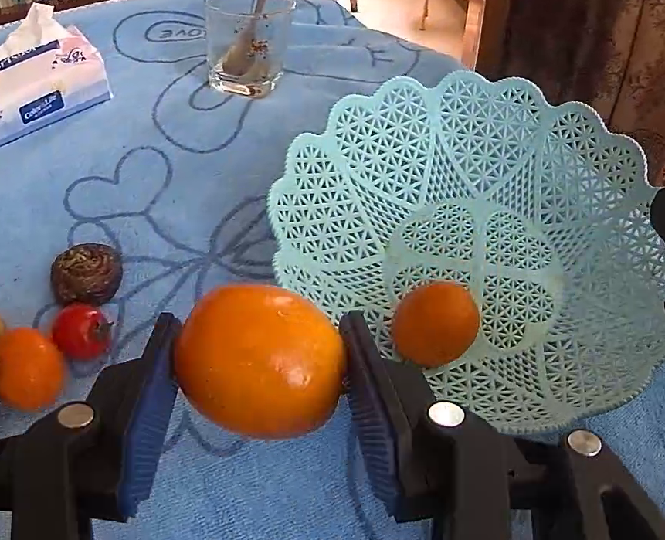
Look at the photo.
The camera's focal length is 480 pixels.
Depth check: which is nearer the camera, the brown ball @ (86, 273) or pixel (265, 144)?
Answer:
The brown ball @ (86, 273)
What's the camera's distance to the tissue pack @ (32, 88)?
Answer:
289 millimeters
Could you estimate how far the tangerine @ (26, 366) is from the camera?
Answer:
170 millimeters
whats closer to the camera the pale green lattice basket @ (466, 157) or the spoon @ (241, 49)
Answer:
The pale green lattice basket
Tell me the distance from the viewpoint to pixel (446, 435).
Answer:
77 millimeters
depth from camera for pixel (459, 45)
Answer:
2366 millimeters
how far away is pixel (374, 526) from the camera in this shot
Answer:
172 millimeters
